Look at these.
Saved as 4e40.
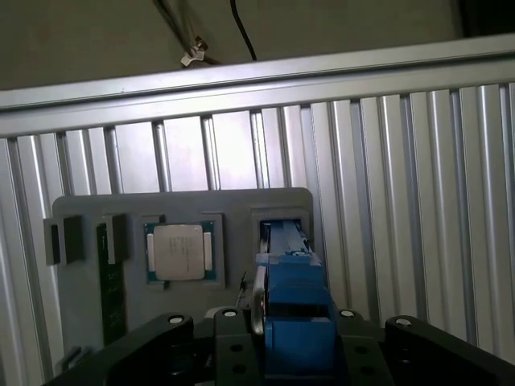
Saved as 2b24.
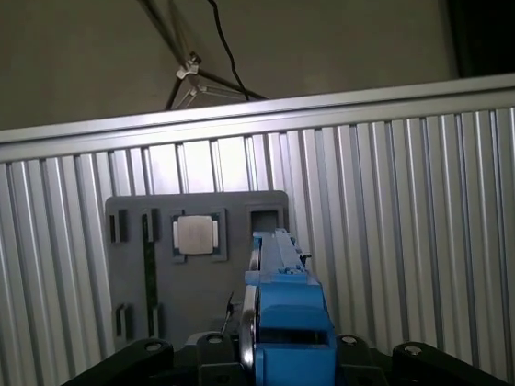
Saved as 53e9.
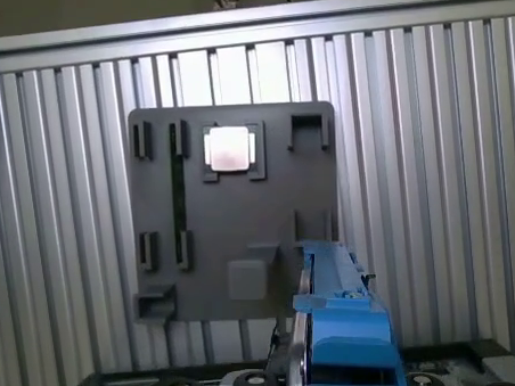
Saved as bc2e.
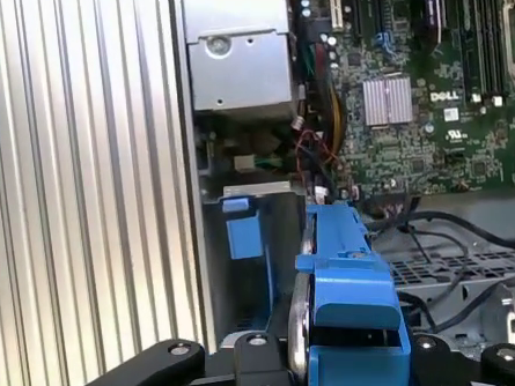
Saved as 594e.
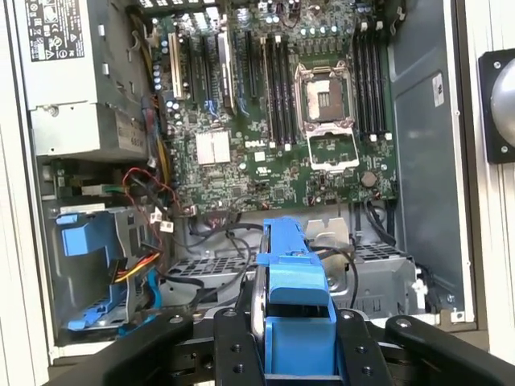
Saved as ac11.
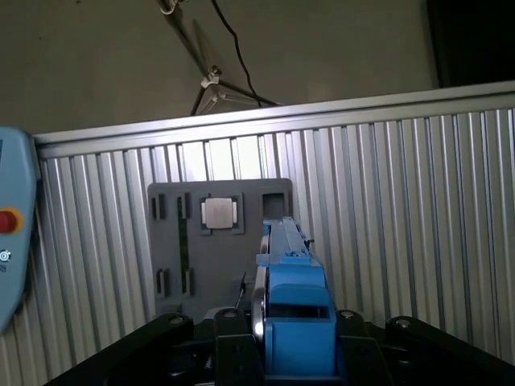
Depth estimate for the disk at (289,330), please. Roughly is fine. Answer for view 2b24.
Approximately 10 cm.
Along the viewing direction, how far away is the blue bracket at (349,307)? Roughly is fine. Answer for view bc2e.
Around 9 cm.
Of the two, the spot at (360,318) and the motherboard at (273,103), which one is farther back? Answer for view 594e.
The motherboard at (273,103) is more distant.
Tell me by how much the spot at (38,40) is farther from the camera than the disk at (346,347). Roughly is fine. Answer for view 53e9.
38 cm farther.
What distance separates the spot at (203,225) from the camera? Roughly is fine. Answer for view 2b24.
Somewhere near 39 cm.
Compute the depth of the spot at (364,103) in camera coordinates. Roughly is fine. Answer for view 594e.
I'd say 43 cm.
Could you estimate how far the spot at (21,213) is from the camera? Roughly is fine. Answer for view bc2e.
I'd say 49 cm.
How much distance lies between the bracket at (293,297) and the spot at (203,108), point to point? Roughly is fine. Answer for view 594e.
roughly 38 cm
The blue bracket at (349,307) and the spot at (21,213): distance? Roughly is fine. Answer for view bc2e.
It comes to 48 cm.
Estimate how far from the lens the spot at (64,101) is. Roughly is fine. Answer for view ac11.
Approximately 123 cm.
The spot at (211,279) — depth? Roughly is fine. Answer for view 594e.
The depth is 37 cm.
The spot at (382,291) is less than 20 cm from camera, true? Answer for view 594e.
No.
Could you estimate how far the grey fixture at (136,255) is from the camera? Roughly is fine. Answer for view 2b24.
About 40 cm from the camera.
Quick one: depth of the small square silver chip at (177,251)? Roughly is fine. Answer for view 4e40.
Looks like 23 cm.
